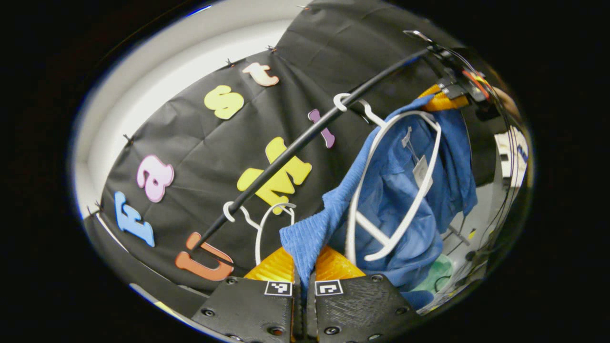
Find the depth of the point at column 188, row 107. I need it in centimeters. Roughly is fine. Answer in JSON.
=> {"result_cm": 52}
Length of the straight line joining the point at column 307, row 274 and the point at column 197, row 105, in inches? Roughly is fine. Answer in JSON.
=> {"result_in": 33}
